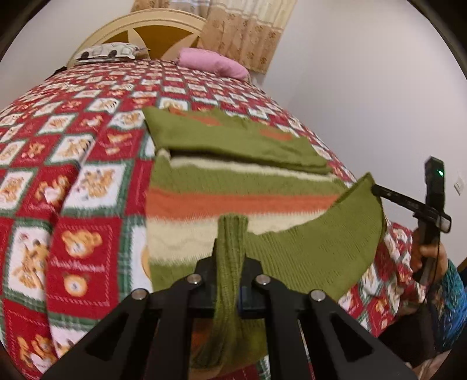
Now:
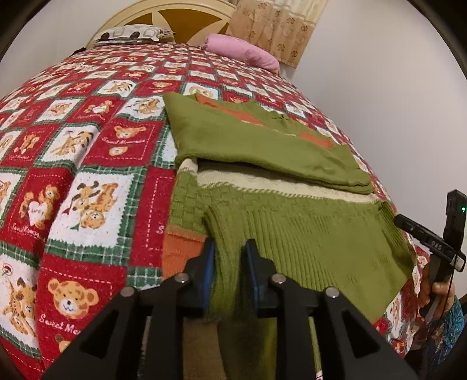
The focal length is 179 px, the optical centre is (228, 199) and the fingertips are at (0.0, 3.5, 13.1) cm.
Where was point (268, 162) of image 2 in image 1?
[223, 149]
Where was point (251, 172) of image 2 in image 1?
[211, 157]
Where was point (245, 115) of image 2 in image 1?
[209, 120]
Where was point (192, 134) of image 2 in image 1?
[165, 134]
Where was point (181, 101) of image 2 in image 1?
[156, 113]
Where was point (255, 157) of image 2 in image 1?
[214, 147]
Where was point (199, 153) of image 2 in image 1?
[171, 146]
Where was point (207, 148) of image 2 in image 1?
[177, 143]
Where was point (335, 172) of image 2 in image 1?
[288, 157]
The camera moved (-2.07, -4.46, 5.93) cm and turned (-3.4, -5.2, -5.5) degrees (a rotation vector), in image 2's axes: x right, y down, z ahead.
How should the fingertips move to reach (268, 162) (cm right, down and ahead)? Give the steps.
Same point in image 1: (223, 149)
Lens distortion: small
Corrected for the turn = (223, 149) rotated by (3.4, 5.2, 5.5) degrees = (245, 138)
Parallax in y = 138 − 162 = -24 px
Pixels from centre = 138 − 199 = -61 px
Depth = (focal length × move down − pixels from centre × move ahead) / parallax = (179 × (-4.46) − (-61) × 5.93) / (-24) = (-798.34 − (-361.73)) / (-24) = -436.61 / (-24) = 18.2 cm
Right of the camera = (x − centre x) × depth / focal length = (268 − 228) × 18.2 / 179 = 4.1 cm
Down from the camera = (y − centre y) × depth / focal length = (162 − 199) × 18.2 / 179 = -3.8 cm
Offset = (right, down, depth) − fingertips = (4.1, -3.8, 18.2) − (0.0, 3.5, 13.1) = (4.1, -7.3, 5.1) cm
Would the fingertips close on that exact spot? no
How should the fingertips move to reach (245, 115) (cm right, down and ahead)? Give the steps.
Same point in image 1: (209, 120)
Lens distortion: too large to triangulate
Depth by eye ≈ 29.3 cm
Right of the camera ≈ 3.0 cm
Down from the camera ≈ -14.9 cm
Offset = (right, down, depth) − fingertips = (3.0, -14.9, 29.3) − (0.0, 3.5, 13.1) = (3.0, -18.4, 16.2) cm
Would the fingertips close on that exact spot? no
